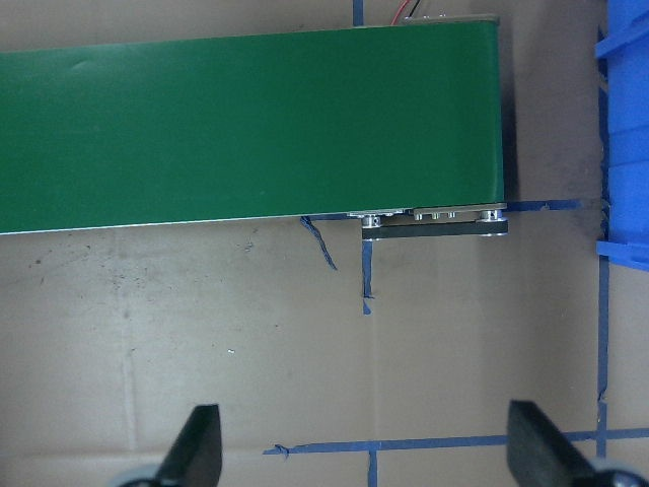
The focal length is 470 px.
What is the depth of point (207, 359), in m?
0.48
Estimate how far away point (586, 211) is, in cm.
46.9
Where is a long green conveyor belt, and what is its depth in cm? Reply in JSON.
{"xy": [379, 117], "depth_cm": 39.2}
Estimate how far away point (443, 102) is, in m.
0.39
